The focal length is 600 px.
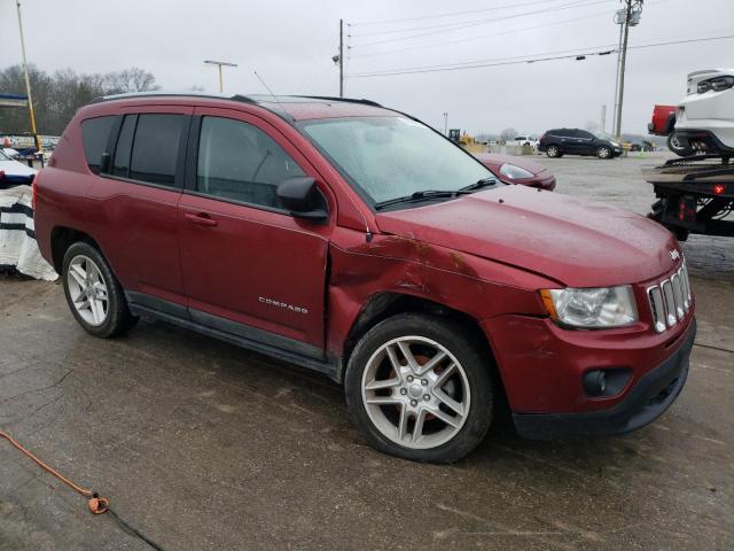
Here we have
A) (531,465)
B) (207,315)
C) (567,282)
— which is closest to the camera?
(567,282)

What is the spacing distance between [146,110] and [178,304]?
1354mm

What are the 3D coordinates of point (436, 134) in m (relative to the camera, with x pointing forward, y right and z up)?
(4.36, 0.50, 1.02)

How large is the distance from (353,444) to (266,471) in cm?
49

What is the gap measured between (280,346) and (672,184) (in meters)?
4.98

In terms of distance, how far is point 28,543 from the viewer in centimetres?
244

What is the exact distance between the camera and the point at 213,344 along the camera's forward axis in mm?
4578

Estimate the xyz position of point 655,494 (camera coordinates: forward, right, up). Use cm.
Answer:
(276, 132, -100)

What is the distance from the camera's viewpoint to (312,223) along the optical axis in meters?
3.12

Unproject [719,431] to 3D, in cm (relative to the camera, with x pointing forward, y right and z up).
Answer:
(333, 195, -86)

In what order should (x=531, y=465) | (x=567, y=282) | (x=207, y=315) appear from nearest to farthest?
(x=567, y=282) → (x=531, y=465) → (x=207, y=315)

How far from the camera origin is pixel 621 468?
117 inches

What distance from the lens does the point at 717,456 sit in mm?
3066

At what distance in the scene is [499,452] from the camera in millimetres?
3102

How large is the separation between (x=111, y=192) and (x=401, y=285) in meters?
2.40

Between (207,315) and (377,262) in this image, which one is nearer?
(377,262)

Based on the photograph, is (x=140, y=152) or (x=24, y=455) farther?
(x=140, y=152)

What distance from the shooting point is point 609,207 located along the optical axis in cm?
362

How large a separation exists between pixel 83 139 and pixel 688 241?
26.4 feet

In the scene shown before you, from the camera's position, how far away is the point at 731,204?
21.4ft

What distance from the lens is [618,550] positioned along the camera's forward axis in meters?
2.39

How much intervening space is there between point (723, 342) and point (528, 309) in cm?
305
